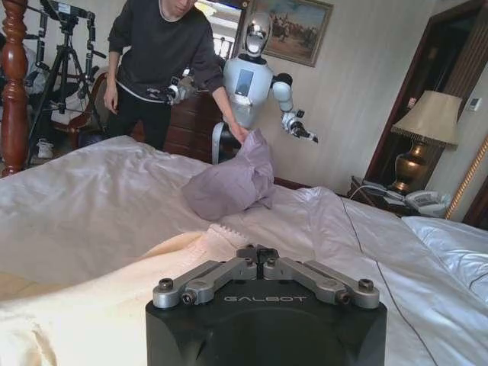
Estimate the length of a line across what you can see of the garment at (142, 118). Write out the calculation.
Physical size ≈ 30.5 cm
Opposite edges: (118, 112), (168, 126)
Size in the image = sqrt((168 - 118)^2 + (126 - 112)^2) = 52 px
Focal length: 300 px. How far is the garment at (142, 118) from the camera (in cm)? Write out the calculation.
Depth = focal length * physical size / size in the image = 300 * 30.5 / 52 = 176.0 cm
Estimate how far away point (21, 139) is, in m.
1.23
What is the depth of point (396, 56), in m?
3.10
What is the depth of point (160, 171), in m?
1.34
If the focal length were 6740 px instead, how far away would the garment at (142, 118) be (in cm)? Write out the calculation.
Depth = focal length * physical size / size in the image = 6740 * 30.5 / 52 = 3953.3 cm
